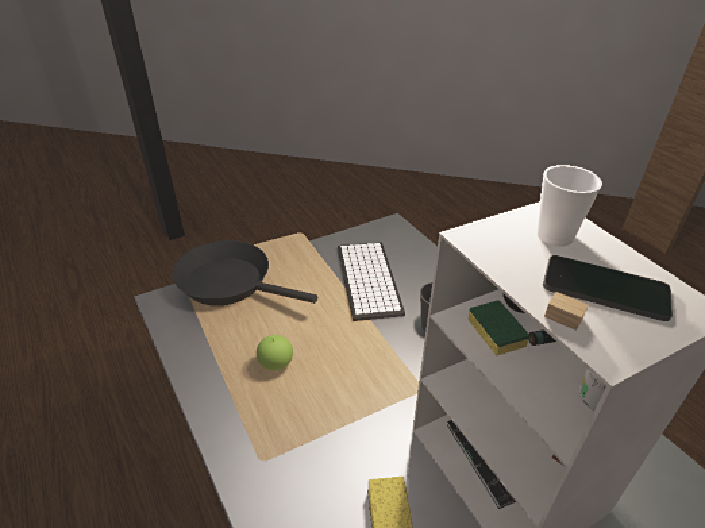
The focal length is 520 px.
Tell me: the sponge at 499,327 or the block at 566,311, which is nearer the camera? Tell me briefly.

The block.

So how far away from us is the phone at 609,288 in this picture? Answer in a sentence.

Its depth is about 62.9 centimeters.

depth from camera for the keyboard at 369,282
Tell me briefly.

135.7 centimeters.

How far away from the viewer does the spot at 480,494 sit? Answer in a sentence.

Its depth is about 91.2 centimeters.

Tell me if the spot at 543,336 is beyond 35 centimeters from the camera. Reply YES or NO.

YES

